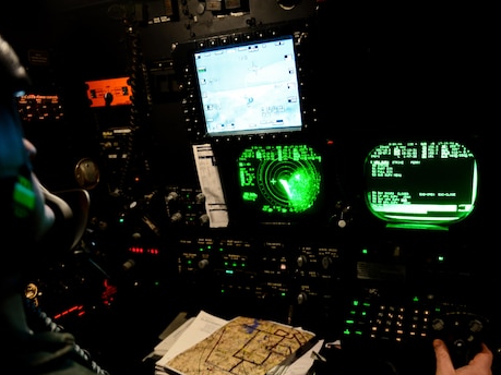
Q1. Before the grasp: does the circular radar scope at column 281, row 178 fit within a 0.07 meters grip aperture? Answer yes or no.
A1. No.

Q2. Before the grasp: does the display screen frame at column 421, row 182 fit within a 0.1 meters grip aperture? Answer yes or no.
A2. No.

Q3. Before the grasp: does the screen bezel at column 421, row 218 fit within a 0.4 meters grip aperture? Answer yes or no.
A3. Yes.

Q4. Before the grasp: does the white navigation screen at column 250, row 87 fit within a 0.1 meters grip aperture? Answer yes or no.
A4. No.

